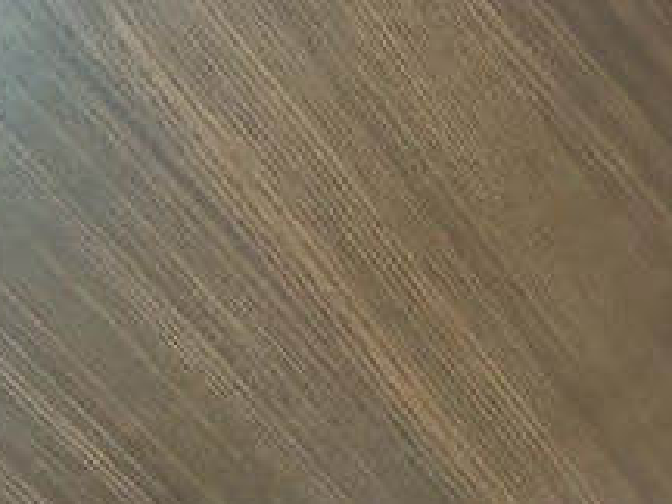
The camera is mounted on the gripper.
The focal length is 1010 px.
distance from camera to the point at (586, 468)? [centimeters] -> I'd say 35.1 centimeters.
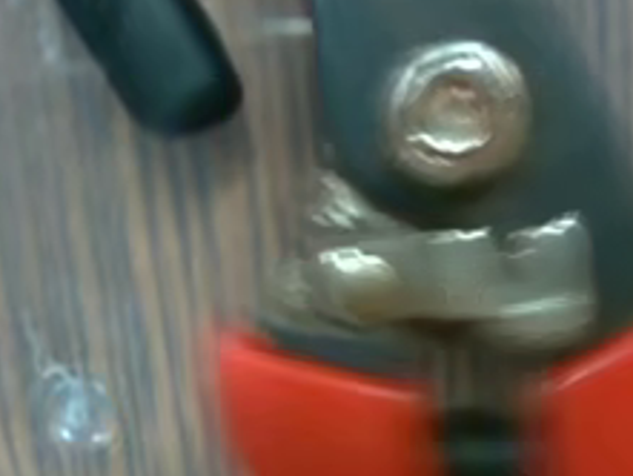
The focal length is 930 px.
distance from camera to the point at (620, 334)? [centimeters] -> I'd say 8.5 centimeters.
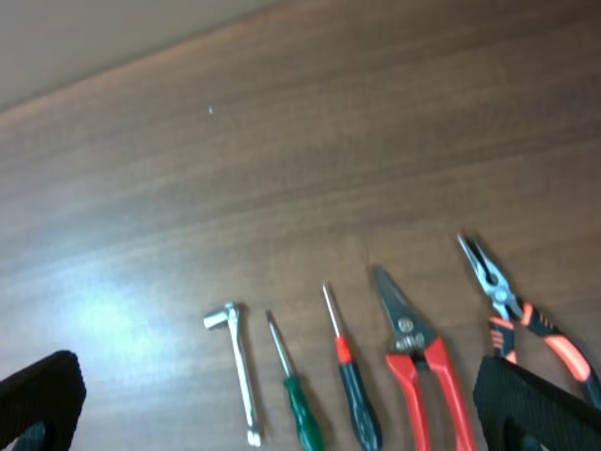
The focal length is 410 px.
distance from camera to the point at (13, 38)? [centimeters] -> I'd say 43.4 centimeters.
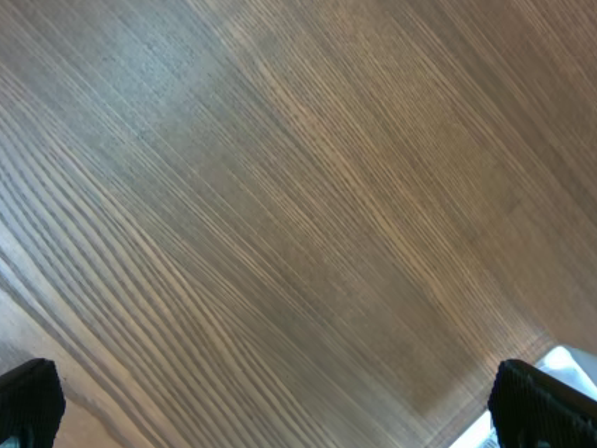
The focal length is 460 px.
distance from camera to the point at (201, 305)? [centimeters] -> I'd say 30.8 centimeters.
